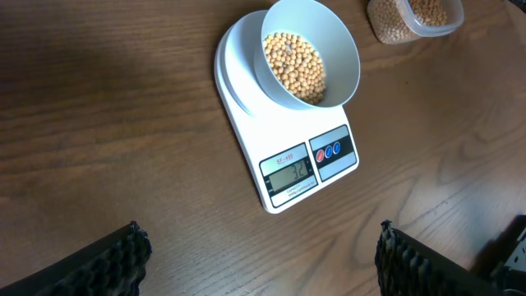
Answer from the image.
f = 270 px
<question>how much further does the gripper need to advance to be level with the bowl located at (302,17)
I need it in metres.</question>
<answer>0.260 m</answer>
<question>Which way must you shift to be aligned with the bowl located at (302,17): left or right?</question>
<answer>Right</answer>
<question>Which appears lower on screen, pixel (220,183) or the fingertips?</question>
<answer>The fingertips</answer>
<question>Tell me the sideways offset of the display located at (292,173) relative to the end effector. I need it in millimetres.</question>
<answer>33 mm right</answer>
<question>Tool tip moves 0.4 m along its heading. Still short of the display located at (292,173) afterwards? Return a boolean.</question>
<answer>False</answer>
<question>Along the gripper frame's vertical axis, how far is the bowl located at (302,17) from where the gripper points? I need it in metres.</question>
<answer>0.072 m up</answer>
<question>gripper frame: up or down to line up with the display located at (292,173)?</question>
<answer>Down</answer>
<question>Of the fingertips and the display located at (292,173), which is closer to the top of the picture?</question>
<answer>The display located at (292,173)</answer>
